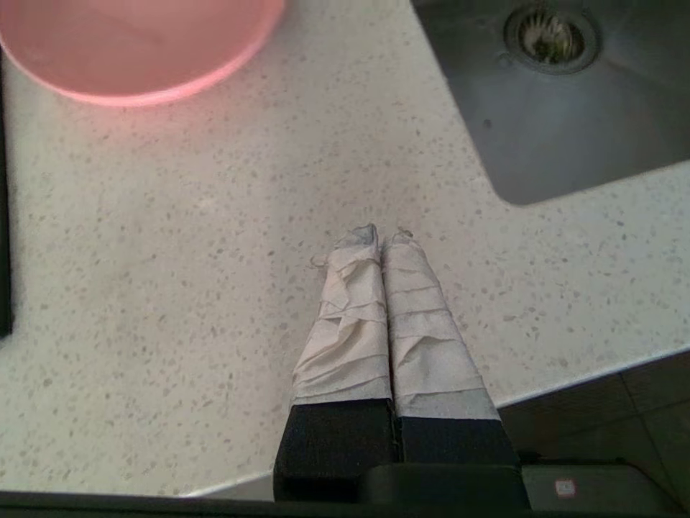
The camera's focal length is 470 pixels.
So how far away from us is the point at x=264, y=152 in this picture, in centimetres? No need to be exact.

29 centimetres

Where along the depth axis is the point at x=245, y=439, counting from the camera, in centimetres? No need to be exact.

23 centimetres

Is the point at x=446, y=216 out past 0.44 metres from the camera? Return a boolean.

false

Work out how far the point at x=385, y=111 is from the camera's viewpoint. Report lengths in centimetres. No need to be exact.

30 centimetres

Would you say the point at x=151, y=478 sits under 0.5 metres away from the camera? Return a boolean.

true

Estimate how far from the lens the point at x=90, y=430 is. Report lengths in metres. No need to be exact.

0.23 metres

